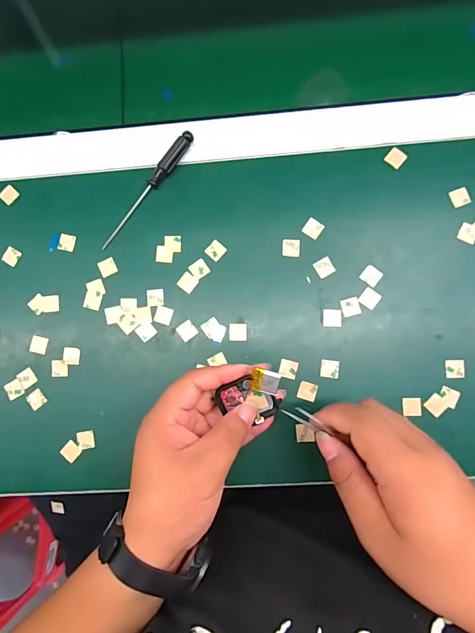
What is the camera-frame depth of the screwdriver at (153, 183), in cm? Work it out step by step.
Edges: (191, 132), (102, 249)
Physical span parallel to the image plane ≈ 13.7 cm
Apparent span = sqrt((191 - 102)^2 + (249 - 132)^2) = 147 px
Focal length ≈ 370 px
Distance from the camera = focal length * physical span / apparent span = 370 * 13.7 / 147 = 34.5 cm
